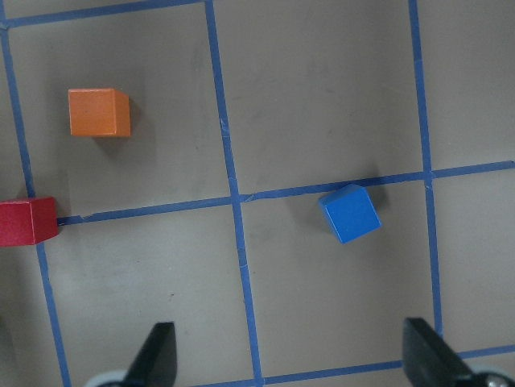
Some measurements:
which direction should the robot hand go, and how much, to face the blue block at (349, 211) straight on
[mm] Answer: right: 86 / up: 10
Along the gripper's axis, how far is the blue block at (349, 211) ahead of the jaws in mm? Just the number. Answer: 251
